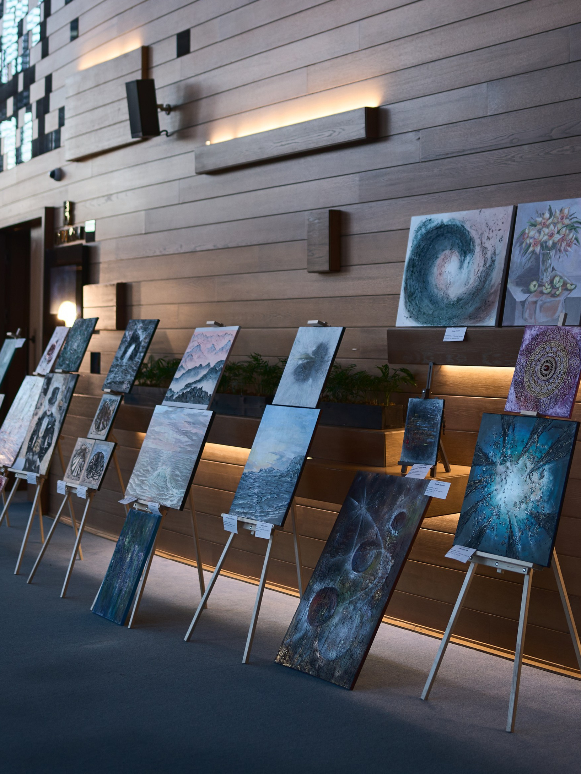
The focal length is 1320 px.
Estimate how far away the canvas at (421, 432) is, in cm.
616.3
